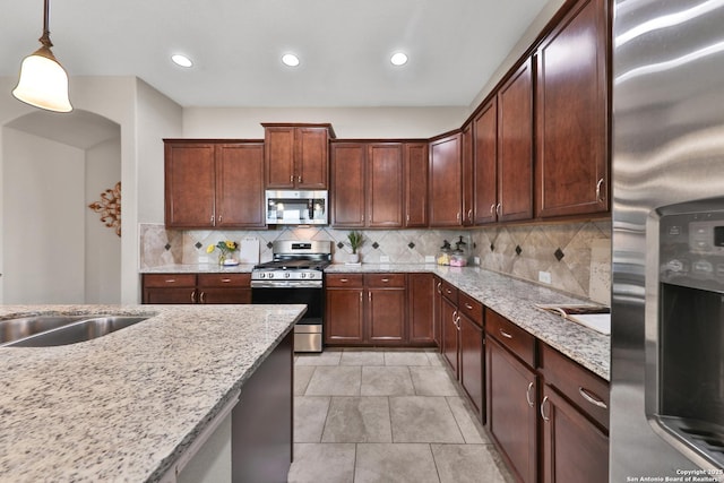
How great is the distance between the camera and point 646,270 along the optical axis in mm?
576

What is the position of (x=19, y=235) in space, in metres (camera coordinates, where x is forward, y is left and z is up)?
(3.17, 3.88, 0.06)

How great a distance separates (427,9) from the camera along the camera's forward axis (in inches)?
83.1

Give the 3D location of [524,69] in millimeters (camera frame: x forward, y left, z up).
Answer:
(1742, -1011, 1071)

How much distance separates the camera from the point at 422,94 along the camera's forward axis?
339 cm

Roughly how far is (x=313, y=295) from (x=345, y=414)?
1300 millimetres

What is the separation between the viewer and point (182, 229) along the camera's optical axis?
11.7ft

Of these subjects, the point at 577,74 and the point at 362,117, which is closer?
the point at 577,74

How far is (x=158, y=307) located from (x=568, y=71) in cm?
239

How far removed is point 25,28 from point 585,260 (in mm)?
4710

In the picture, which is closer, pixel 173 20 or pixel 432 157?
pixel 173 20

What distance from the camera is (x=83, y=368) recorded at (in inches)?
30.4

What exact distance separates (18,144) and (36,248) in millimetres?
1195

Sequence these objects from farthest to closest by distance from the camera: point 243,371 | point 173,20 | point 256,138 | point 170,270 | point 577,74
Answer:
point 256,138 > point 170,270 > point 173,20 > point 577,74 > point 243,371

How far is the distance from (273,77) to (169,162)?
5.48 feet

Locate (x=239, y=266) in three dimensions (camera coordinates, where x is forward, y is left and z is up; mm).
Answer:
(3434, 1506, -305)

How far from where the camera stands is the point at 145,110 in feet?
10.4

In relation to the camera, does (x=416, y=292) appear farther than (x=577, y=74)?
Yes

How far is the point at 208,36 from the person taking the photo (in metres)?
2.45

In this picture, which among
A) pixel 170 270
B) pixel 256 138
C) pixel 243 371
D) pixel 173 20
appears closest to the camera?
pixel 243 371

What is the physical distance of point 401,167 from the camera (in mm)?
3469

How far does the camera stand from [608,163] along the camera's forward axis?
1152 millimetres

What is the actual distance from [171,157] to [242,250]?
1.41 metres
